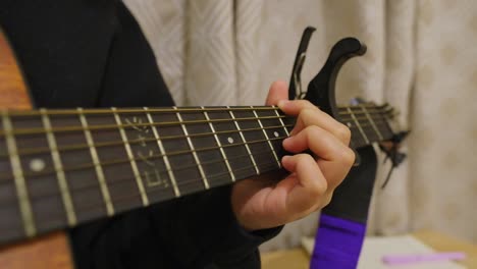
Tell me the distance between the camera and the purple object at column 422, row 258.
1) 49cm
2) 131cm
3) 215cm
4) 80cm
4
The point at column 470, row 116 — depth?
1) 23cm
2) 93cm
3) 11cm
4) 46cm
2
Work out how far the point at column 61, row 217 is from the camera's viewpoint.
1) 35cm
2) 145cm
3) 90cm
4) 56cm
1
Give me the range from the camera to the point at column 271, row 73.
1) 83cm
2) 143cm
1
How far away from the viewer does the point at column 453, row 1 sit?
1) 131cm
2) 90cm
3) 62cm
2
